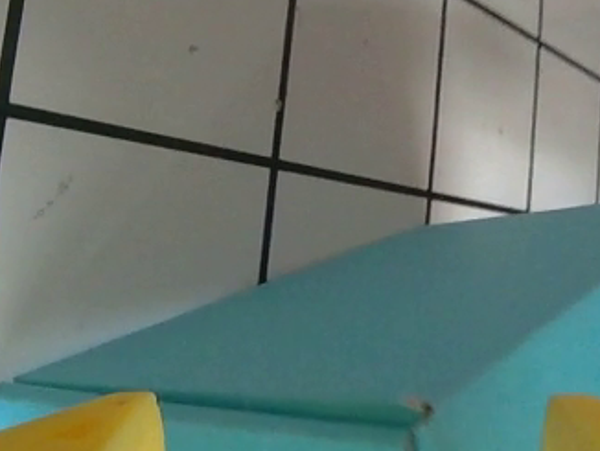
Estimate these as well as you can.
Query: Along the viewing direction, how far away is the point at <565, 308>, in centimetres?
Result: 13.7 centimetres
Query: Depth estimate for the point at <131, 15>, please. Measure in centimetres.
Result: 21.5 centimetres
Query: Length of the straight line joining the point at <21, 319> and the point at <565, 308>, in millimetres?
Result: 139 millimetres
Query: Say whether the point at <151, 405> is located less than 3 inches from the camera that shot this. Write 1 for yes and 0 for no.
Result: 0
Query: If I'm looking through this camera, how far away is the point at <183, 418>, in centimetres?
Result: 13.7 centimetres
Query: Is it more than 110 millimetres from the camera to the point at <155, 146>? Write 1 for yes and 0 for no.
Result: 1
